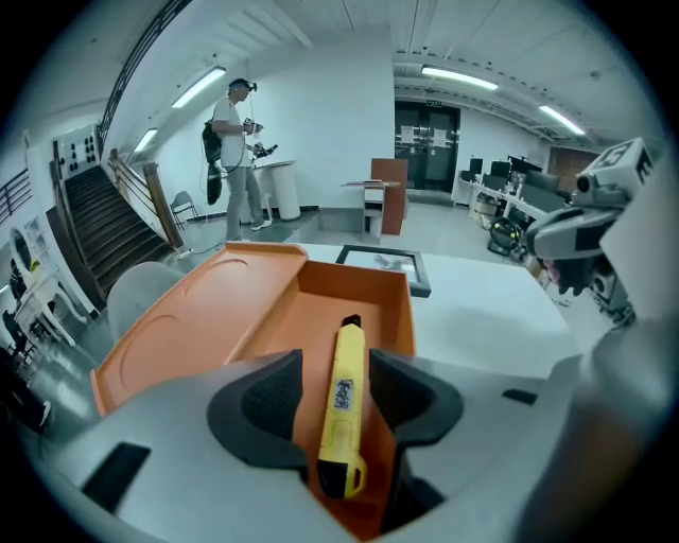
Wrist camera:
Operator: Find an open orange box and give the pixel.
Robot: (308, 319)
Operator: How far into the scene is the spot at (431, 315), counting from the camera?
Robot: 18.9 centimetres
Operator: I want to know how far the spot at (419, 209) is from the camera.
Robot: 324.2 centimetres
